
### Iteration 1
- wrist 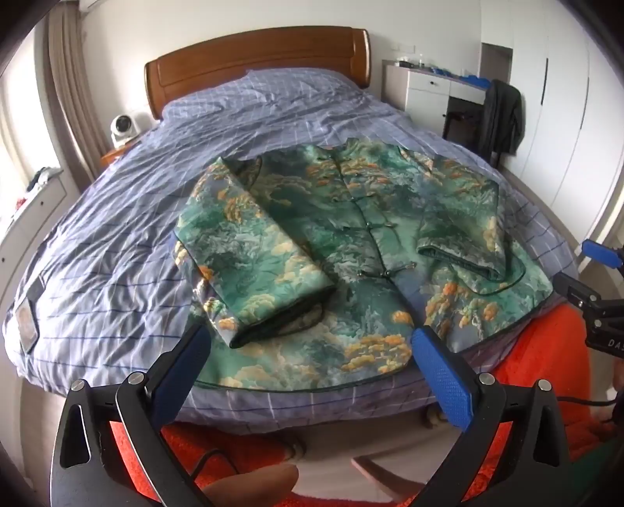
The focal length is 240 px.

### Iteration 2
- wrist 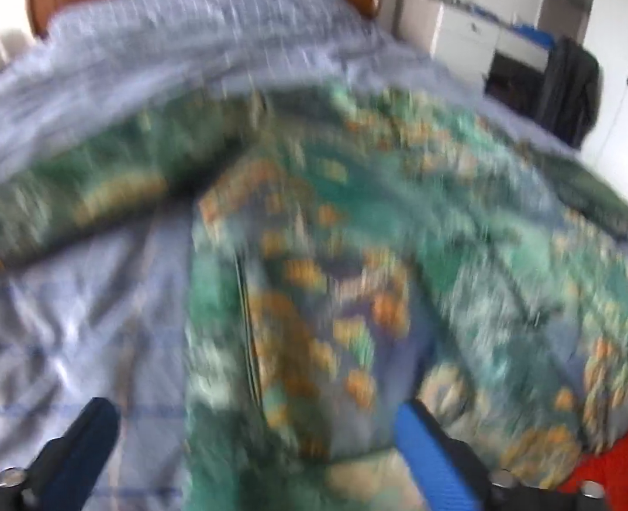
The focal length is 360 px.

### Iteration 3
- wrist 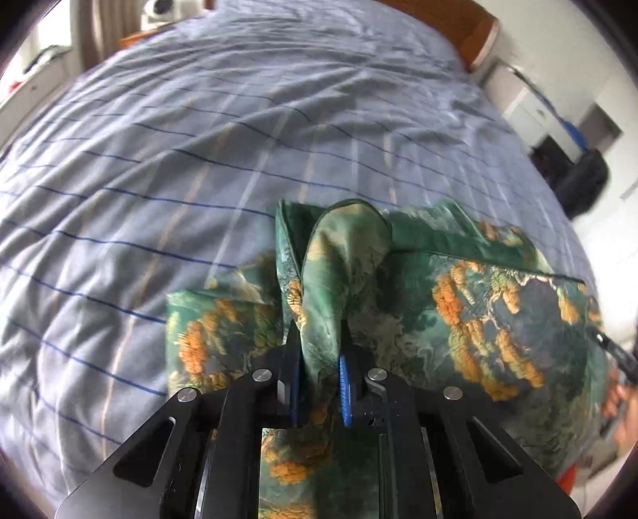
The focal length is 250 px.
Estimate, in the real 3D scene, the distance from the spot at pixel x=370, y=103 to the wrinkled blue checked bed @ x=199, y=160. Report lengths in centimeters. 33.0
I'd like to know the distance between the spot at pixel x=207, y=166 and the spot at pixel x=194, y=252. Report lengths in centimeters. 9.1
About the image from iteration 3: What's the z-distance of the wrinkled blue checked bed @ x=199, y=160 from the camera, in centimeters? 20.5
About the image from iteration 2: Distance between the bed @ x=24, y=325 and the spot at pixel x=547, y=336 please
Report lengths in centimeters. 42.0
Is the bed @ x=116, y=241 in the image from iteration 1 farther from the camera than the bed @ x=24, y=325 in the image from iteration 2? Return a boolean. true
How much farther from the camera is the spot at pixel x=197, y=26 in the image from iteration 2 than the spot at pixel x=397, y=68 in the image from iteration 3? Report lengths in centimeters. 57.9
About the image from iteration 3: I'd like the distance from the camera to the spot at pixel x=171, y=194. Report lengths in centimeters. 18.7
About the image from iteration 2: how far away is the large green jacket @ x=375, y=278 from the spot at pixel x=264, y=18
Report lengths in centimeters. 139.0
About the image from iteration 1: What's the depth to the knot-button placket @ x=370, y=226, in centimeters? 37.6
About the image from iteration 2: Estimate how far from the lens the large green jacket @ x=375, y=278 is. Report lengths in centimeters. 26.5
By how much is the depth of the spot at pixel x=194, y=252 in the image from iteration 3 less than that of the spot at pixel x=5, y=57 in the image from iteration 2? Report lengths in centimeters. 107.9
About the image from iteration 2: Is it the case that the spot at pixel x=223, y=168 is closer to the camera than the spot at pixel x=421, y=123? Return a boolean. true
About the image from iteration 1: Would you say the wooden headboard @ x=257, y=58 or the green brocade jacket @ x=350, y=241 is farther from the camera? wooden headboard
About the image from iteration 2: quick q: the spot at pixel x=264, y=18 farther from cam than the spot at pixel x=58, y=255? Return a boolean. true
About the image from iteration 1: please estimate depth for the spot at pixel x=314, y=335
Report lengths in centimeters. 26.0
